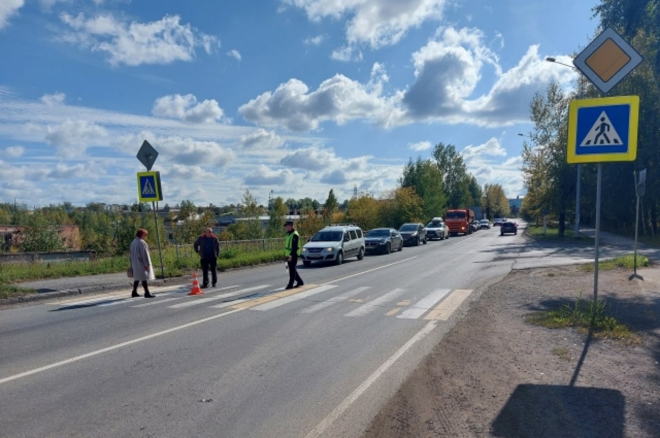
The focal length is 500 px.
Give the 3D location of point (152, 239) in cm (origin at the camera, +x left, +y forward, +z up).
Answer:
(1240, 3450, -142)

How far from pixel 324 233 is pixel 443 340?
53.2 feet

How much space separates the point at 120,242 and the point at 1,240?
1212cm

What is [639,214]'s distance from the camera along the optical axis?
45562mm

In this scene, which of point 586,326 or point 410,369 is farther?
point 586,326

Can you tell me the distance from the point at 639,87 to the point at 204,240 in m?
32.6

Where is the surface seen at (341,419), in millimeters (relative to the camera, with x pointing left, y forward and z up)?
(-110, 4586, -1855)

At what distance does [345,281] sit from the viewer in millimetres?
15367

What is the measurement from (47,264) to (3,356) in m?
11.8

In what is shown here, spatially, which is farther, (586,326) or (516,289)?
(516,289)

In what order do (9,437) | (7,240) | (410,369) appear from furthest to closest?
(7,240) → (410,369) → (9,437)

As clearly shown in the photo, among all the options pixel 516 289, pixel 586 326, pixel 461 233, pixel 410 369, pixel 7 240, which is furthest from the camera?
pixel 461 233

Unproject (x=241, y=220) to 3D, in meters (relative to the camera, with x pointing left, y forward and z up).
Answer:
(7.84, 43.69, -0.10)

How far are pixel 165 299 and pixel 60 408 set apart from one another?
23.6 ft

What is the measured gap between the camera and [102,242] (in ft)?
113

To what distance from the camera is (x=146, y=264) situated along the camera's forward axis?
12156 mm

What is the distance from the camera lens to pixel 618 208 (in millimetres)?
42188

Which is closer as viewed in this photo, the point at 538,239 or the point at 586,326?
the point at 586,326

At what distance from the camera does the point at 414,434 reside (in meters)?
4.19

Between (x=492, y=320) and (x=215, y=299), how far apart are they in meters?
6.42

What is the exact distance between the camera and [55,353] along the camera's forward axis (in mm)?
6938

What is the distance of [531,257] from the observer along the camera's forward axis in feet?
74.4

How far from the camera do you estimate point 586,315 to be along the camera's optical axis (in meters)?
7.83
